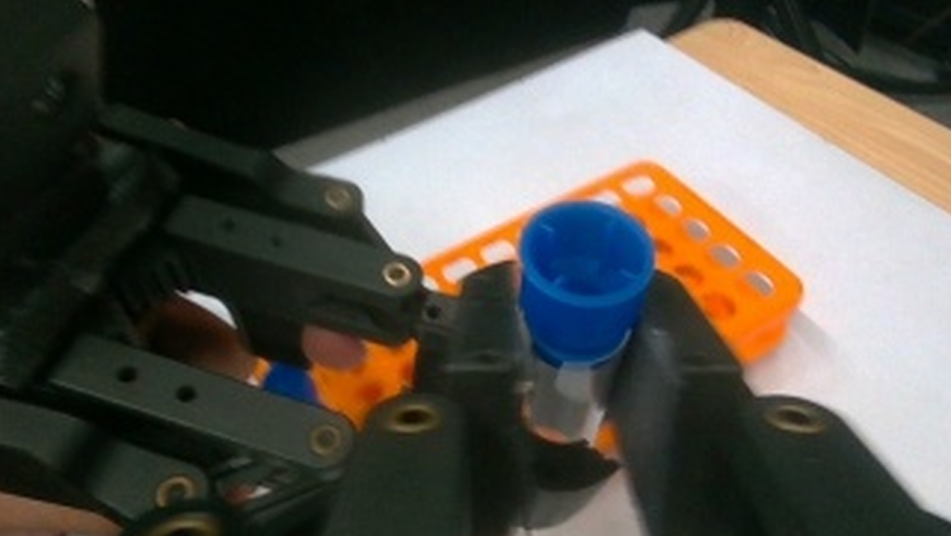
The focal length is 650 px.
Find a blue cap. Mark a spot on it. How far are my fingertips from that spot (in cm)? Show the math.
Where the fingertips would meet: pixel (553, 321), depth ~ 11.2 cm
Blue cap: pixel (588, 253), depth ~ 9.4 cm
Ahead = object depth - fingertip depth = 9.4 - 11.2 = -1.8 cm
Right of the fingertips ~ 0.4 cm
Down from the fingertips ~ -1.1 cm
Total distance = sqrt(ahead**2 + right**2 + down**2) = sqrt((-1.8)**2 + 0.4**2 + (-1.1)**2) = 2.1 cm
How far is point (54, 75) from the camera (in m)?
0.116
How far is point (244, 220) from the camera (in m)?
0.135
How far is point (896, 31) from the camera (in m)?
1.345
